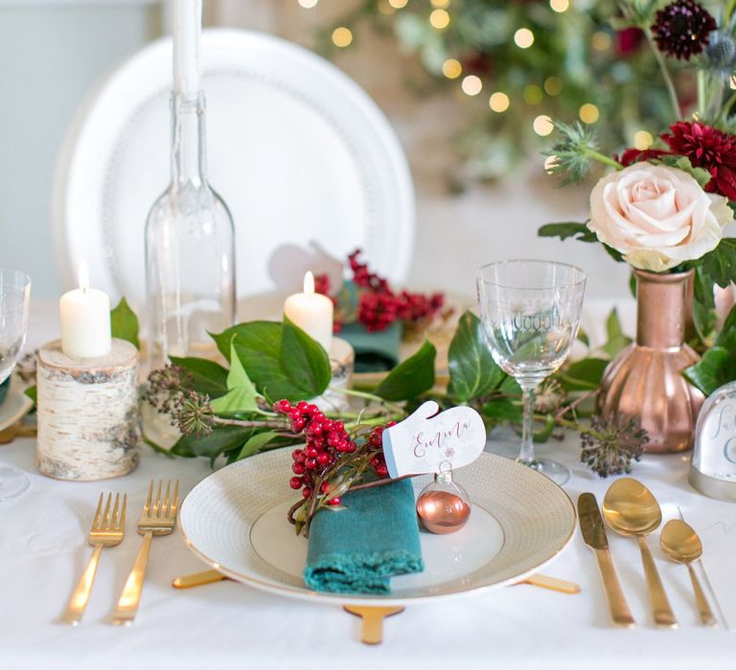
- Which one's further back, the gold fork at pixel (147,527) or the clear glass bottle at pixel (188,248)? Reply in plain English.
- The clear glass bottle is farther.
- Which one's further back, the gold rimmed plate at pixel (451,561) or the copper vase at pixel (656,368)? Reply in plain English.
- The copper vase is farther.
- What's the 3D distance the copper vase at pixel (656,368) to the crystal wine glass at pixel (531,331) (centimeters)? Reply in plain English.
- Estimated: 15.2 cm.
